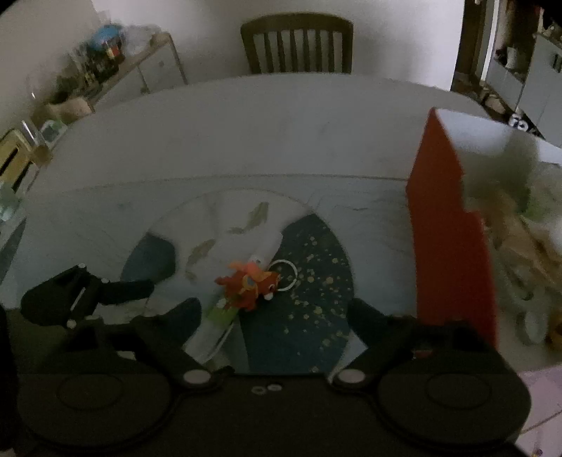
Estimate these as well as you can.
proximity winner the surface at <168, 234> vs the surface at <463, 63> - The surface at <168, 234>
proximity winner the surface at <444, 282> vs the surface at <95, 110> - The surface at <444, 282>
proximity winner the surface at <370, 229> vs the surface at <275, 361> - The surface at <275, 361>
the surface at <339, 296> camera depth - 217 mm
